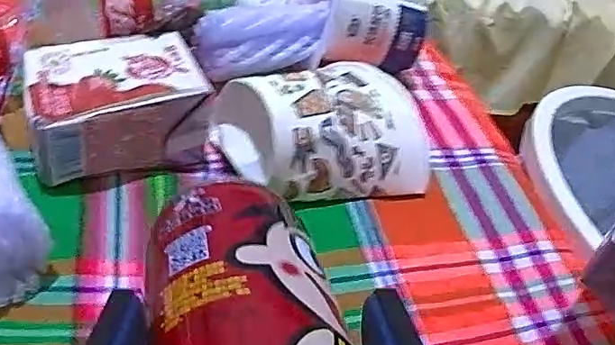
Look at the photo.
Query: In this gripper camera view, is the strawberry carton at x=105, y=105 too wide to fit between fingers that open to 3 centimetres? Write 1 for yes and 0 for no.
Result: 1
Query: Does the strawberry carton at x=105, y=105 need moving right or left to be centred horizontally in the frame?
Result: right
